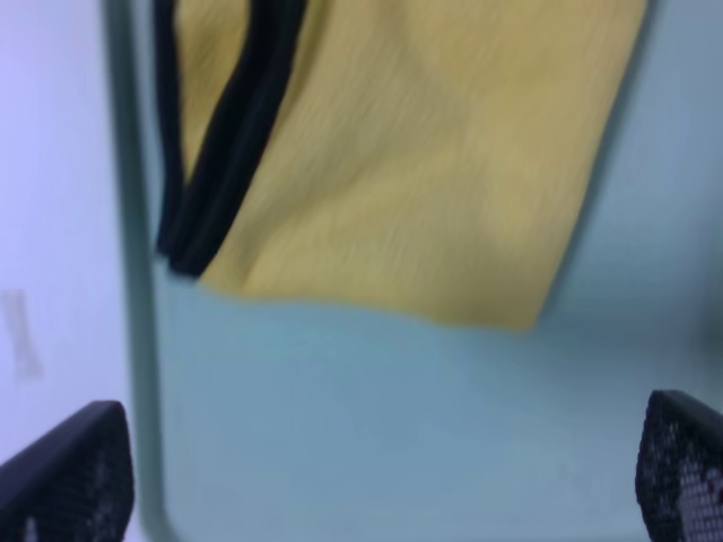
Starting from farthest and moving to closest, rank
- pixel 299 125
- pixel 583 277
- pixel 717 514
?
pixel 583 277, pixel 299 125, pixel 717 514

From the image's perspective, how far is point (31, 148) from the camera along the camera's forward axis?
0.270m

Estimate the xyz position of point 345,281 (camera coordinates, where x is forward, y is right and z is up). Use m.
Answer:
(0.261, -0.005, -0.002)

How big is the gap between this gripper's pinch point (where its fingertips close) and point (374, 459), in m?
0.201

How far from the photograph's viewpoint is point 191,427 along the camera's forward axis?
0.303 metres

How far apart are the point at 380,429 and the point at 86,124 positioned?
7.04 inches

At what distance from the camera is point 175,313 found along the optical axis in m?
0.290

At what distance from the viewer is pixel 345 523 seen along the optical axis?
0.320 meters

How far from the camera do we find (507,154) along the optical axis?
0.260 meters

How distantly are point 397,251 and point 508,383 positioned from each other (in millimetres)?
95

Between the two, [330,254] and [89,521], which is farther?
[330,254]

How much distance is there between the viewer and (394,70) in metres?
0.248

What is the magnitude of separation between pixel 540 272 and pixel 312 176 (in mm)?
99

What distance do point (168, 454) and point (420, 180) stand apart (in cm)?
16.5

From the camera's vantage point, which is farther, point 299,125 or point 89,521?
point 299,125

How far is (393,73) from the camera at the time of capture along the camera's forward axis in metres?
0.248

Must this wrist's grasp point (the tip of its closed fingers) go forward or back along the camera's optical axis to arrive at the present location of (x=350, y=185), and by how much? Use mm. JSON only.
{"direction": "forward", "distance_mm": 136}

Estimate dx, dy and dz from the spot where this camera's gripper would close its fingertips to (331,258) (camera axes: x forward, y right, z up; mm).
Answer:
(139, -15, 38)

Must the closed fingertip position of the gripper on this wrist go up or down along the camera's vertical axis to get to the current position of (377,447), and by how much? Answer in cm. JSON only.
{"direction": "down", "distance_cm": 4.8}

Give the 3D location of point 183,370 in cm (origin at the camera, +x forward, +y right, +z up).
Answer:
(29.6, -7.6, -4.1)

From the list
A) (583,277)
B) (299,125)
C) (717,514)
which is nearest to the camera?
(717,514)

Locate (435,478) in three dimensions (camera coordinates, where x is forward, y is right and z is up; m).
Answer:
(0.319, 0.035, -0.094)

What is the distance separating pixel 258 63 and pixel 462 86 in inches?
2.99

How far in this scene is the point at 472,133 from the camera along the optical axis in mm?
260

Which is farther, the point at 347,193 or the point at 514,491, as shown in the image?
the point at 514,491

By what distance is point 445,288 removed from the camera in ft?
0.868

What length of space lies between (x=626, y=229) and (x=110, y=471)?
24.9 cm
